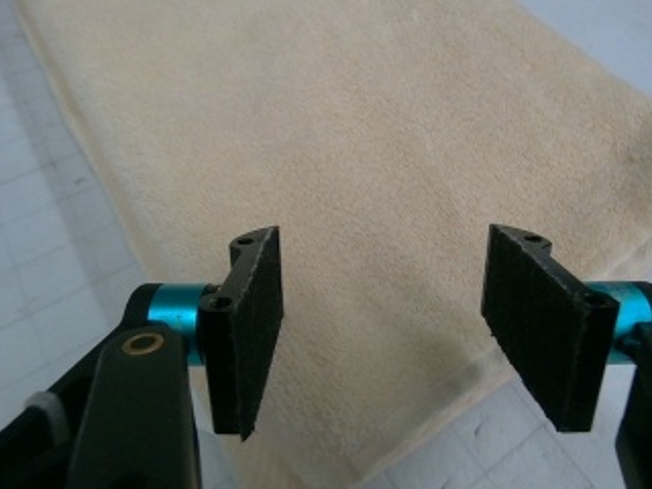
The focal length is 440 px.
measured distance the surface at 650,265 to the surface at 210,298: 164 mm
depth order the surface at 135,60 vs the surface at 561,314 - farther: the surface at 135,60
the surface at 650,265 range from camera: 160 mm
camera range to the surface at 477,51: 178 mm
